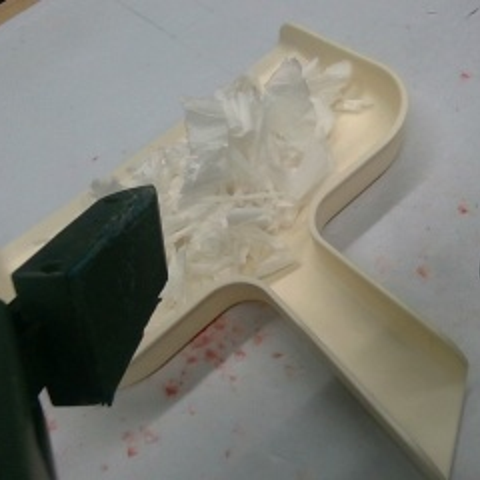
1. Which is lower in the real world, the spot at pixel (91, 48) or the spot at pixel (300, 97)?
spot at pixel (91, 48)
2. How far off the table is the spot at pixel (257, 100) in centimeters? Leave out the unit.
3
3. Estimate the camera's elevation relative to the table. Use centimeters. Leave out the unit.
14
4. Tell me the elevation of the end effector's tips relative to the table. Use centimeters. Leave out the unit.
5
